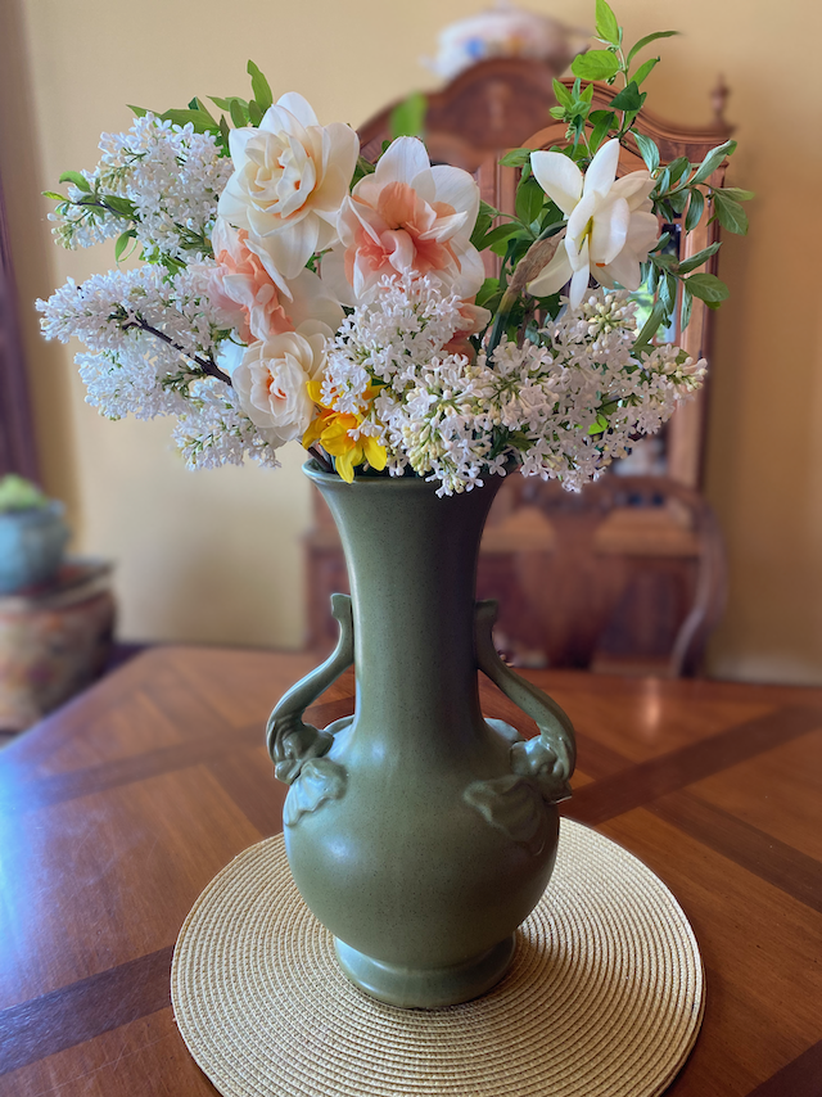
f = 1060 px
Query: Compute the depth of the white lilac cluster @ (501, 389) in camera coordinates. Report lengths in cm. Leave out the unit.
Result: 60.4
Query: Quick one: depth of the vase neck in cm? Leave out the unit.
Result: 71.3
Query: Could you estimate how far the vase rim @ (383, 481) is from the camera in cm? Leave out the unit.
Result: 67.0
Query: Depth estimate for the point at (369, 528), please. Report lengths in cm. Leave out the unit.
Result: 69.9
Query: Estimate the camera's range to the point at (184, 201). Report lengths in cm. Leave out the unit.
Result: 64.2
